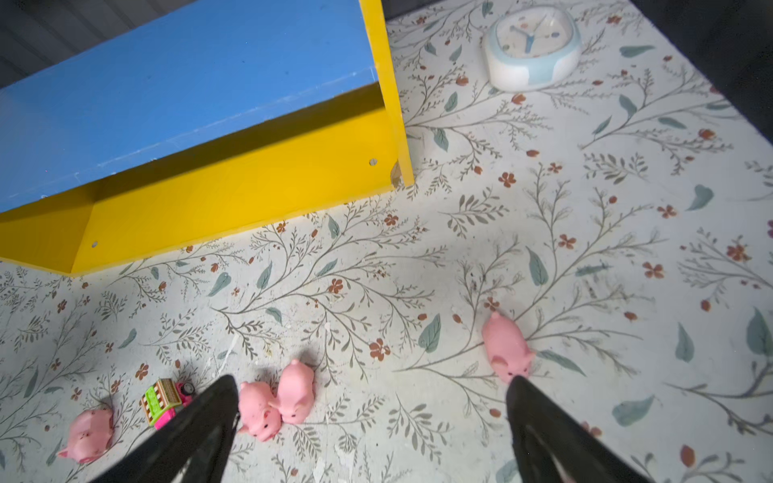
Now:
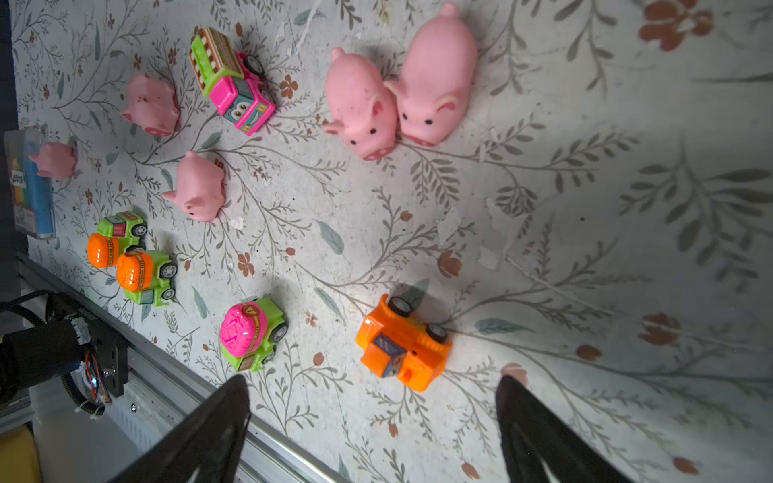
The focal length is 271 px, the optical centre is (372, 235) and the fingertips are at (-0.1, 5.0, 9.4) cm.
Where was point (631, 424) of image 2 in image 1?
out of view
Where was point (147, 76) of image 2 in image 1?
[93, 413]
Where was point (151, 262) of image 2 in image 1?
out of view
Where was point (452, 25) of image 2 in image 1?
[297, 369]
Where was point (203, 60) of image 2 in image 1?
[153, 401]
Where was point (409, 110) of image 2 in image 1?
[282, 412]
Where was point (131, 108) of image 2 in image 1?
[71, 446]
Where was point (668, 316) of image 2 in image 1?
out of view
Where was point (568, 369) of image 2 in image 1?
out of view
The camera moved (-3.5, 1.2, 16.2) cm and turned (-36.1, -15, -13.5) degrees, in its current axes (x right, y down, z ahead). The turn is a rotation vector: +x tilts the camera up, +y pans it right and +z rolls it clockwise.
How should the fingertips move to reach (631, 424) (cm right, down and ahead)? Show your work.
Same point in image 1: out of view, so can't triangulate
Depth by eye ≈ 11.0 cm
Right of the camera ≈ 10.5 cm
Down from the camera ≈ 7.2 cm
From the fingertips = (right, down, depth) - fingertips = (10.5, 7.2, 11.0) - (-0.1, 5.0, 9.4) = (10.6, 2.2, 1.6) cm
Is that point where the fingertips would close? no
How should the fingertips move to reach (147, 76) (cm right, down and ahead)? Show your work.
Same point in image 1: (93, 413)
Lens distortion: small, but non-square pixels can throw off triangulation
Depth by eye ≈ 20.9 cm
Right of the camera ≈ -17.4 cm
Down from the camera ≈ -11.5 cm
From the fingertips = (right, down, depth) - fingertips = (-17.4, -11.5, 20.9) - (-0.1, 5.0, 9.4) = (-17.3, -16.5, 11.5) cm
Is that point where the fingertips would close? no
